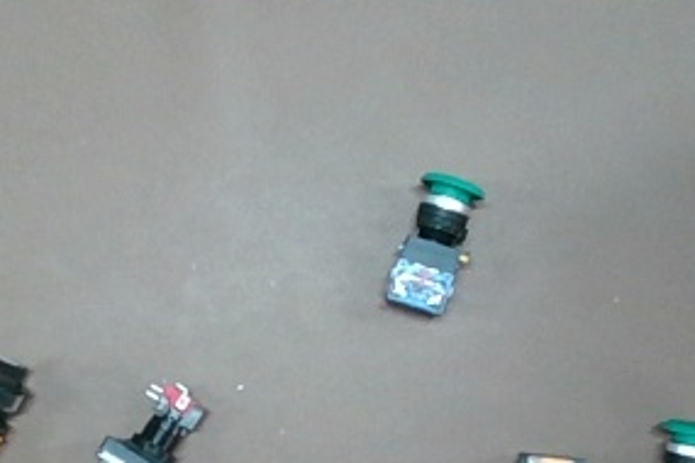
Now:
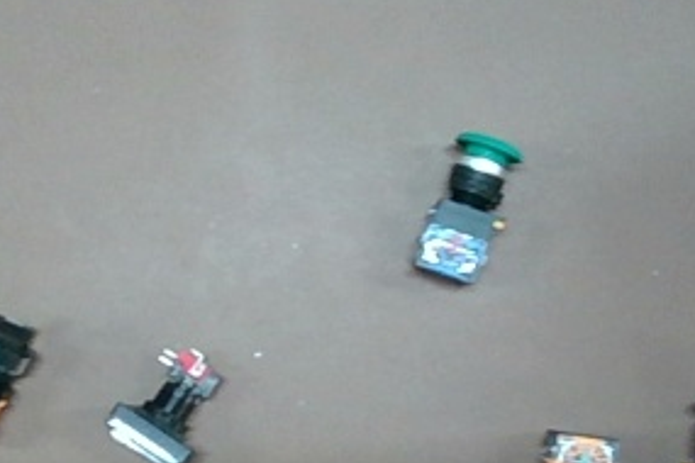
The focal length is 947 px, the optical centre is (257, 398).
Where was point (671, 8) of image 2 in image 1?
[621, 51]
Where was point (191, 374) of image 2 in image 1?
[177, 407]
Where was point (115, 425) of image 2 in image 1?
[105, 457]
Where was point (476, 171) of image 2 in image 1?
[441, 209]
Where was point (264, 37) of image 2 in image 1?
[239, 89]
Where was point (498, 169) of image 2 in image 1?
[462, 206]
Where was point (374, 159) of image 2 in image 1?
[345, 200]
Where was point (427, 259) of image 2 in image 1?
[398, 293]
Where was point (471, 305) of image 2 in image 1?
[442, 336]
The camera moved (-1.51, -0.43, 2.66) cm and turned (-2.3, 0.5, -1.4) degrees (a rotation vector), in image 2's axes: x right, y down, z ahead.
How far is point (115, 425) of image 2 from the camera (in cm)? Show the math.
In image 1: (105, 457)
Lens distortion: small
Without the rotation = (105, 457) rotated by (2.3, -0.5, 1.4) degrees = (96, 415)
Disparity in x = 96 − 115 = -19 px
Pixels from centre = 96 − 257 = -161 px
Depth = (focal length × move right − pixels from centre × move ahead) / disparity = (947 × (-1.51) − (-161) × 2.66) / (-19) = (-1429.97 − (-428.26)) / (-19) = -1001.71 / (-19) = 52.7 cm
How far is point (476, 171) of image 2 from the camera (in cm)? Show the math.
In image 1: (441, 209)
Lens distortion: small
Without the rotation = (441, 209) rotated by (2.3, -0.5, 1.4) degrees = (439, 174)
Disparity in x = 439 − 476 = -37 px
Pixels from centre = 439 − 257 = 182 px
Depth = (focal length × move right − pixels from centre × move ahead) / disparity = (947 × (-1.51) − 182 × 2.66) / (-37) = (-1429.97 − 484.12) / (-37) = -1914.09 / (-37) = 51.7 cm
